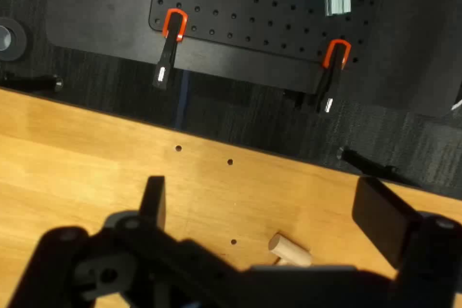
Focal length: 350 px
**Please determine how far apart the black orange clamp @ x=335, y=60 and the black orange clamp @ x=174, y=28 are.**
223 millimeters

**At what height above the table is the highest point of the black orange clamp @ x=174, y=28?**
28 millimeters

